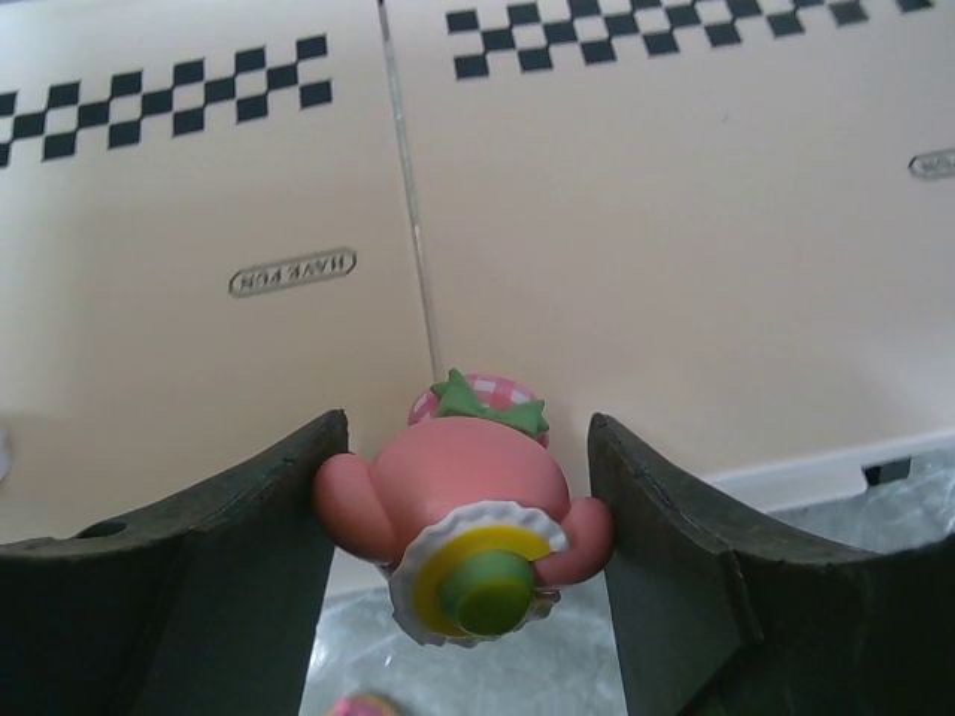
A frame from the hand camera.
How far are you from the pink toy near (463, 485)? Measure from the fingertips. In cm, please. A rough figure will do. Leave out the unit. 5
